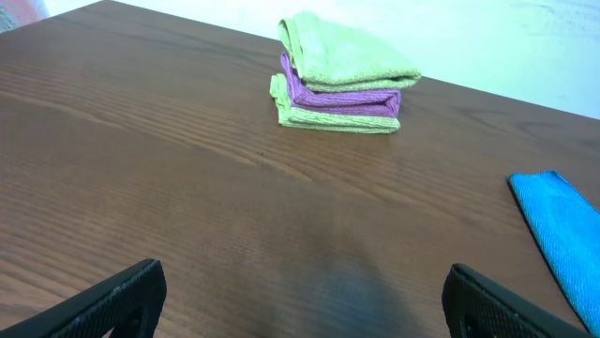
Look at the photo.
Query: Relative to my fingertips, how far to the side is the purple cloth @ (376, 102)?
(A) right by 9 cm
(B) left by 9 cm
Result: (A)
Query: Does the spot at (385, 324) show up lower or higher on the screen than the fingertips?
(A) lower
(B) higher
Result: (A)
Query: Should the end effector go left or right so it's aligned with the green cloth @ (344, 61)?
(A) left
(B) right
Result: (B)
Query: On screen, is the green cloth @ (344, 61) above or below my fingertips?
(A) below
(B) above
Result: (B)
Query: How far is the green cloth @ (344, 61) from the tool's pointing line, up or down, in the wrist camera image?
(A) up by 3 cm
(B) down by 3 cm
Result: (A)
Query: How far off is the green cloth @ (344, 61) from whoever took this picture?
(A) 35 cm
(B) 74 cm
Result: (A)
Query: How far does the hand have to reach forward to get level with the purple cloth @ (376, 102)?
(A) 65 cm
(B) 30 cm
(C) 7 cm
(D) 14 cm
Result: (B)
